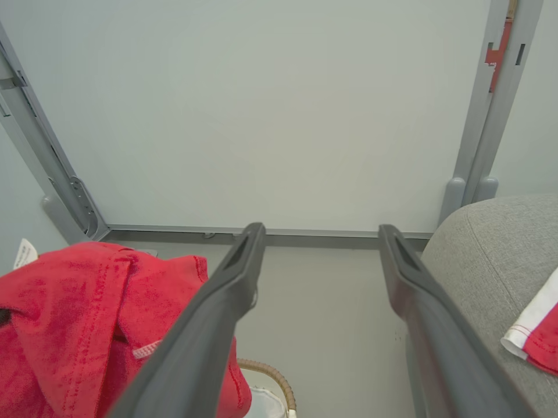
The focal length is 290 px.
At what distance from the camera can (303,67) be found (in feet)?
1.767

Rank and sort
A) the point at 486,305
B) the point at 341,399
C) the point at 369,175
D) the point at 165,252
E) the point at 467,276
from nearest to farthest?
the point at 486,305 < the point at 467,276 < the point at 341,399 < the point at 369,175 < the point at 165,252

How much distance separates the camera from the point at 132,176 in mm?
771

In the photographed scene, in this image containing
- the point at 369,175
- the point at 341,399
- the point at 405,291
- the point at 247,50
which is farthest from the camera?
the point at 369,175

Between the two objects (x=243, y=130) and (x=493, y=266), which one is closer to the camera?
(x=493, y=266)

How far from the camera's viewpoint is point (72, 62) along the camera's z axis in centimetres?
63.0

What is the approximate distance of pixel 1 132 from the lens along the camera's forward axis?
60.5 cm

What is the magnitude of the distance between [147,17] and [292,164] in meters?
0.390

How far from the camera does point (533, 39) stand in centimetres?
43.0

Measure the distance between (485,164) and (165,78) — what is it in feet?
2.274

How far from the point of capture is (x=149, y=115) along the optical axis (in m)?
0.664

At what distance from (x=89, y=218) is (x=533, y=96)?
3.644ft

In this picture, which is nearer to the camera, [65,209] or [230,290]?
[230,290]

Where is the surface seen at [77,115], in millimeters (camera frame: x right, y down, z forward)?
(-465, -218, 702)

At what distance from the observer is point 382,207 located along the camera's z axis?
0.665 m

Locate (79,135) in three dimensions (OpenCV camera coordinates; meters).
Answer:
(-0.481, -0.178, 0.735)

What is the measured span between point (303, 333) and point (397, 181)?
1.271 ft

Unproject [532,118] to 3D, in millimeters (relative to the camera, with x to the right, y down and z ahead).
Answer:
(491, -177, 493)

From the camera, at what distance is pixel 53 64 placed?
2.104 feet

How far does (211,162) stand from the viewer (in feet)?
2.288

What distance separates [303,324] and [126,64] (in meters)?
0.651

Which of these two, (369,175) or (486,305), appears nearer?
(486,305)

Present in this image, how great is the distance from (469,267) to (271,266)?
0.531 metres
